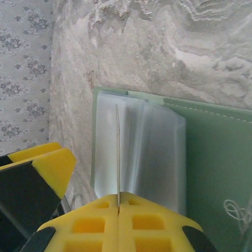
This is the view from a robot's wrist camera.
Q1. Is the sage-green card holder near (220, 157) farther from the camera than the point at (109, 190)?
A1. no

Q2. Find the distance between the point at (142, 107) and the camera. (in centimeters)
A2. 11.8 cm

Q3. Which is the more faraway one, the point at (211, 223) or the point at (117, 120)?
A3. the point at (117, 120)

Q4. Can you tell if the point at (122, 21) is closer to the camera than the point at (133, 97)?
A4. no

Q5. I'd like to know the distance between the sage-green card holder near (220, 157) and the point at (211, 223). (in centimeters)
A5. 3.0 cm

